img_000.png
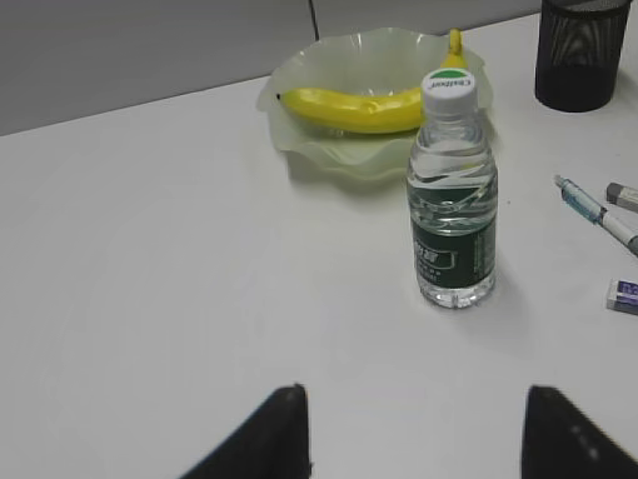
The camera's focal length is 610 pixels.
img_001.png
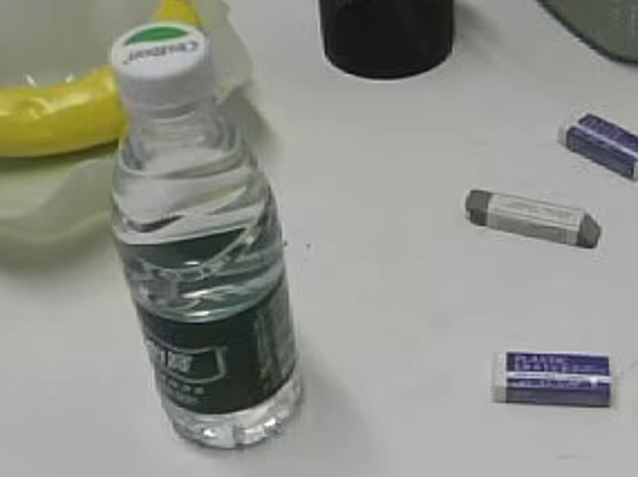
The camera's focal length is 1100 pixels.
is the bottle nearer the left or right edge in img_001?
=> left
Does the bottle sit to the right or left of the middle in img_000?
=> right
